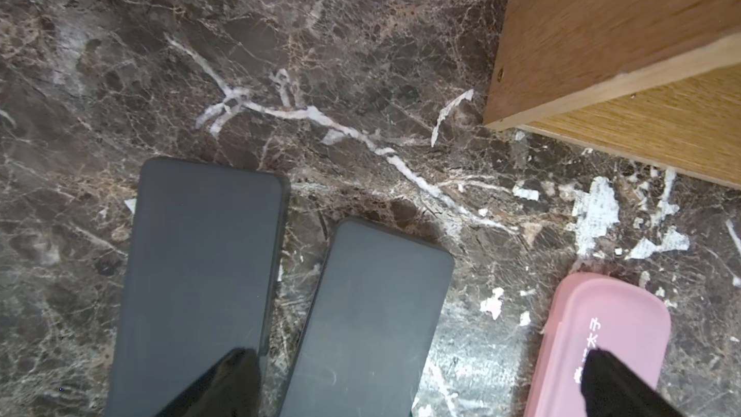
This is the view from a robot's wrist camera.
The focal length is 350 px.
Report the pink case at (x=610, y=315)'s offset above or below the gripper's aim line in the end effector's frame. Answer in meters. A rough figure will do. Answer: 0.08m down
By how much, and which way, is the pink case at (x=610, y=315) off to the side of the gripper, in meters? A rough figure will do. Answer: 0.12m to the right
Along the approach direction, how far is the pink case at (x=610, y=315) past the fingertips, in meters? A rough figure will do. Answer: 0.09m
